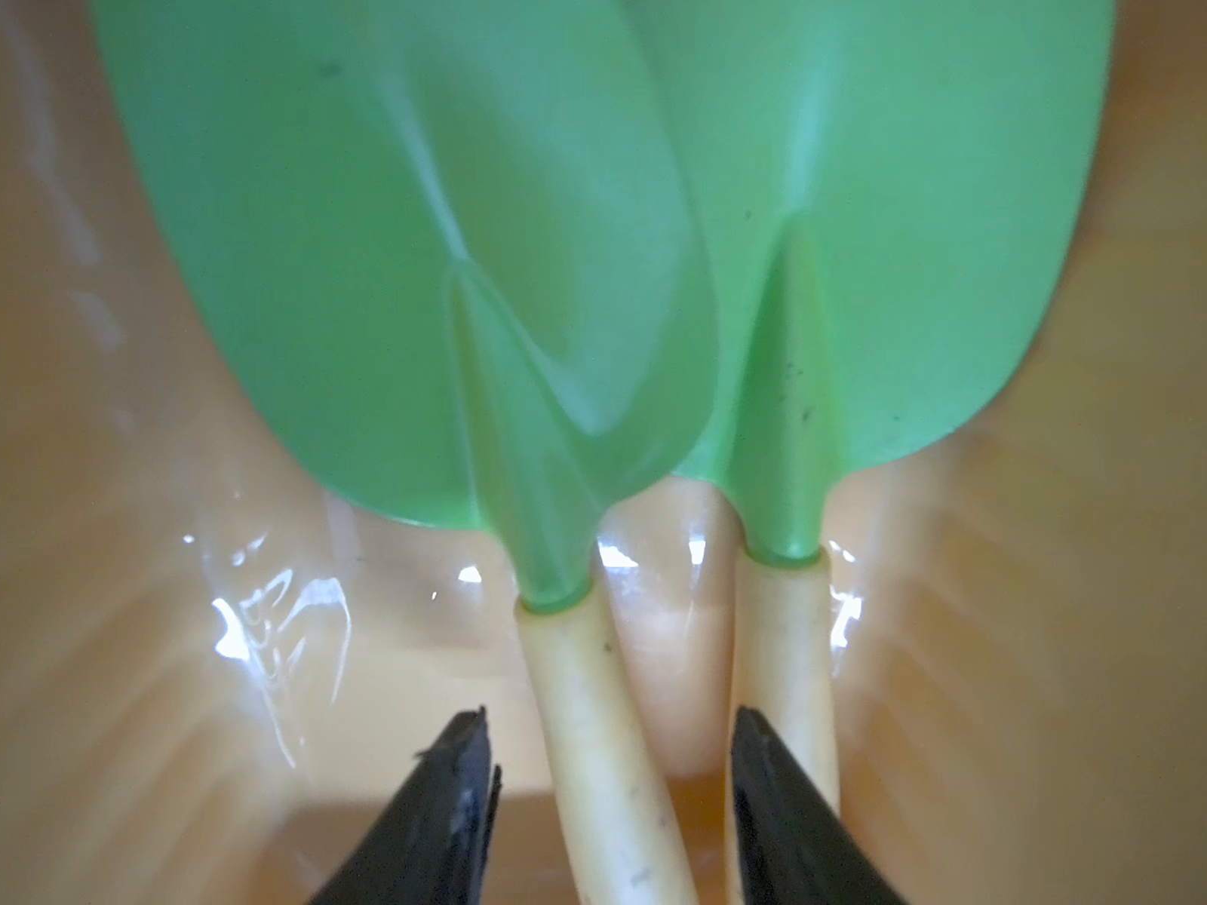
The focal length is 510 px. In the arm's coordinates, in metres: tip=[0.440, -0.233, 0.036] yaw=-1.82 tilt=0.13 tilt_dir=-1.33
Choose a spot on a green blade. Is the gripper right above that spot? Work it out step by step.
Green blade: pixel (884, 133)
Spot straight below the gripper: (608, 736)
Error right in the image ≈ 0.038 m
Error up in the image ≈ 0.093 m
Image right, in the arm's axes = (cos(yaw), sin(yaw)) = (cos(-1.82), sin(-1.82)) = (-0.247, -0.969)
Image up, in the arm's axes = (-sin(yaw), cos(yaw)) = (0.969, -0.247)
Move = error right * image right + error up * image up = 0.038 * (-0.247, -0.969) + 0.093 * (0.969, -0.247) = (0.081, -0.060) m
Goal = tip + move = (0.440, -0.233) + (0.081, -0.060) = (0.521, -0.293) m
Distance to move = sqrt(0.081^2 + (-0.060)^2) = 0.101 m
Lined up (within 0.02 m)? 0.101 >= 0.02, so no
